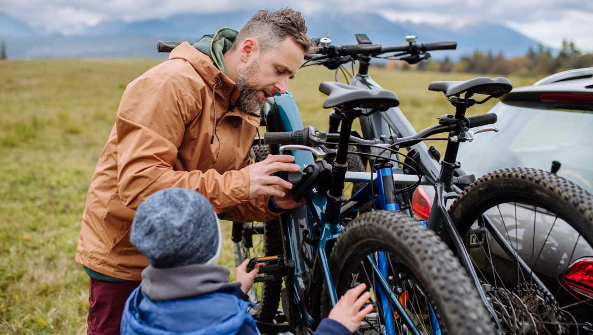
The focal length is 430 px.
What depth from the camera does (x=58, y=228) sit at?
493cm

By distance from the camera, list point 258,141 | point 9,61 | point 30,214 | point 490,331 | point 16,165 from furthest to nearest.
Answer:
point 9,61 > point 16,165 > point 30,214 > point 258,141 > point 490,331

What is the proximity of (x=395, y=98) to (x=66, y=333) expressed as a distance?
284 centimetres

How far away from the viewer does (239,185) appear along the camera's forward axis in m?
1.94

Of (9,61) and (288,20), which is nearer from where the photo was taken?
(288,20)

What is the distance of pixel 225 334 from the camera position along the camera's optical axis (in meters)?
1.43

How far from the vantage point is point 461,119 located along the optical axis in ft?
6.57

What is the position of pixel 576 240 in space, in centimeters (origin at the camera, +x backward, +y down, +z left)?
(-202, 35, -132)

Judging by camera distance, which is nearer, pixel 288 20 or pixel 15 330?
pixel 288 20

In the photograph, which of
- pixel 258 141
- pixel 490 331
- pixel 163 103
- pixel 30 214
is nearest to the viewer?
pixel 490 331

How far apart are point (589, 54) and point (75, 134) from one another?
1140 cm

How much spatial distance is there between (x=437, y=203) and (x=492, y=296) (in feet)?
1.53

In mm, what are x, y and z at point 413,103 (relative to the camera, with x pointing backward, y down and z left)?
(-16484, -2477, -4520)

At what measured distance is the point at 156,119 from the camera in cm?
190

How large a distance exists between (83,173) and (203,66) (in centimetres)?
601

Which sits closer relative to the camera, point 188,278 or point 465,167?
point 188,278

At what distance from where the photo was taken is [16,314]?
322cm

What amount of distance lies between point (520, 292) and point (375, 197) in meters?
0.75

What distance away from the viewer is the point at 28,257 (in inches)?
163

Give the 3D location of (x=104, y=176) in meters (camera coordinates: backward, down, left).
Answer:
(-2.10, 0.05, 0.94)

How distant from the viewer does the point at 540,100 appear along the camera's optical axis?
112 inches

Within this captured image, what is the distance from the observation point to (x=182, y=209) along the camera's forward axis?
4.50 ft

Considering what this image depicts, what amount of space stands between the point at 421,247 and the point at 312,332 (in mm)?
1006
